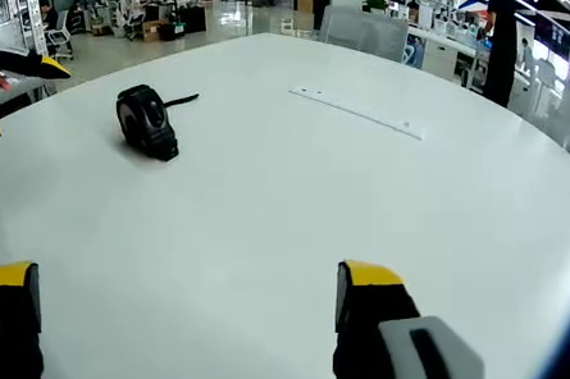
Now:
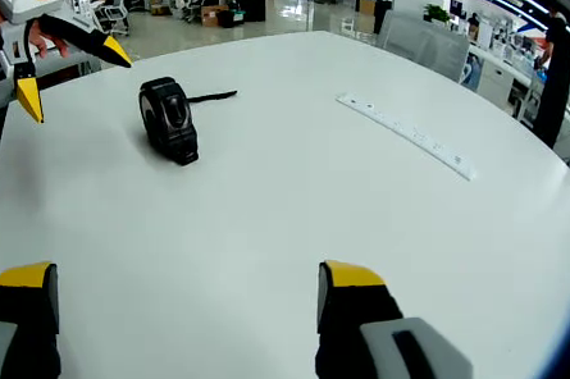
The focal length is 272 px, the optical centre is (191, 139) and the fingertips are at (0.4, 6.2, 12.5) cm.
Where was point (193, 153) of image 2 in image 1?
[175, 149]
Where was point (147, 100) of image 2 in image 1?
[127, 106]
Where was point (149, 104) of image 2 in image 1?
[129, 110]
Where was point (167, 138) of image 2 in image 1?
[150, 138]
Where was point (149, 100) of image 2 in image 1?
[129, 106]
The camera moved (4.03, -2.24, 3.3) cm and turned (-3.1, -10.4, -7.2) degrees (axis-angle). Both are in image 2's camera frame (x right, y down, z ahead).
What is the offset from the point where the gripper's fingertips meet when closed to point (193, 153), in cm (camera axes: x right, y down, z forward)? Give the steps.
In image 1: (175, 149)
Lens distortion: small
Corrected for the turn = (175, 149) rotated by (3.1, 10.4, 7.2) degrees = (224, 135)
Disparity in x = 224 - 193 = 31 px
Pixels from centre = 224 - 191 = 33 px
Depth = (focal length * move right - pixels from centre * move ahead) / disparity = (272 * 4.03 - 33 * 3.3) / 31 = (1096.16 - 108.9) / 31 = 987.26 / 31 = 31.8 cm
Right of the camera = (x - centre x) * depth / focal length = (193 - 191) * 31.8 / 272 = 0.2 cm
Down from the camera = (y - centre y) * depth / focal length = (153 - 139) * 31.8 / 272 = 1.6 cm
From the fingertips = (right, down, depth) - fingertips = (0.2, 1.6, 31.8) - (0.4, 6.2, 12.5) = (-0.2, -4.6, 19.3) cm
If I closed now, would that point be between the fingertips? no
